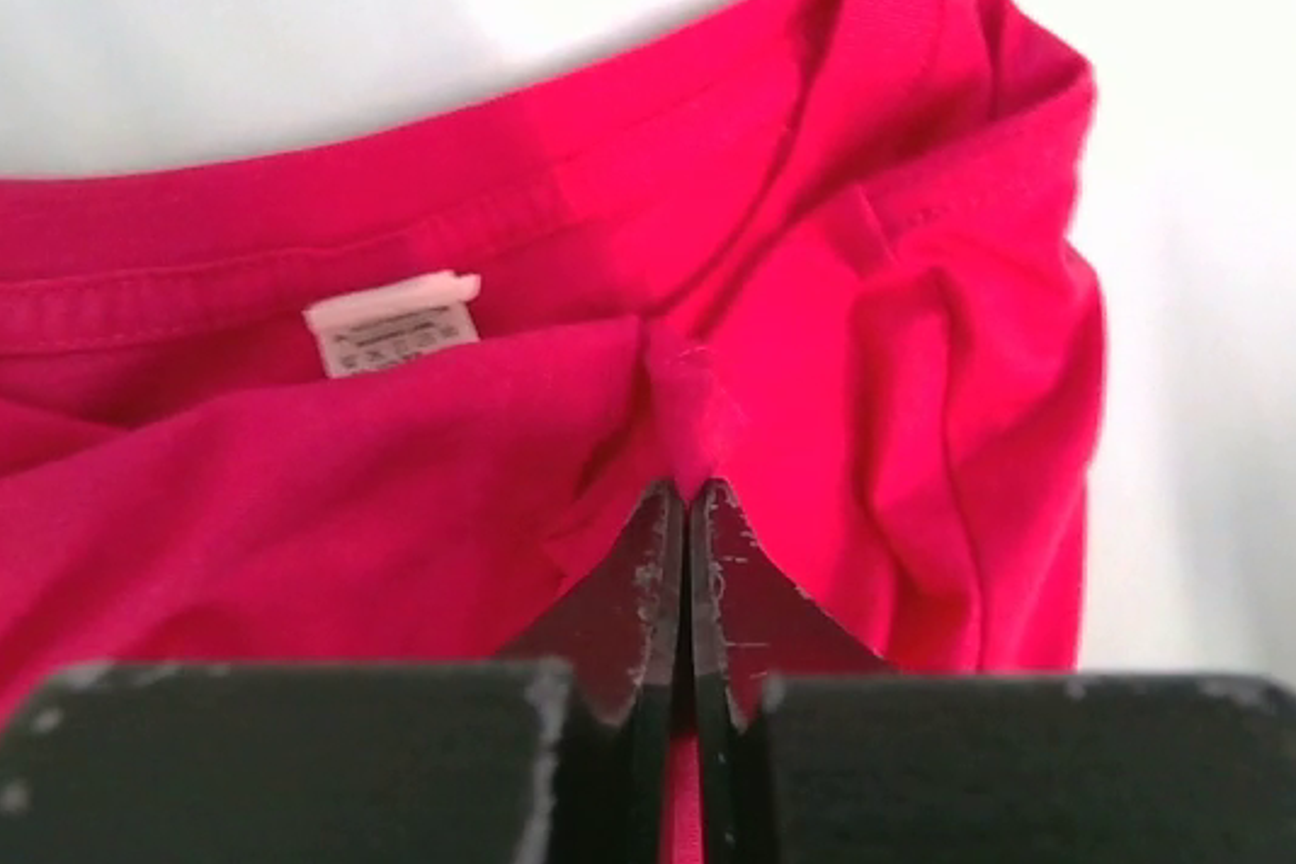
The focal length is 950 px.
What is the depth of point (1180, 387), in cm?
21.7
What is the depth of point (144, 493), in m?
0.143
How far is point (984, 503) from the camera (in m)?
0.183
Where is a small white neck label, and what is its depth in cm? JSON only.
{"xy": [391, 324], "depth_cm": 16.0}
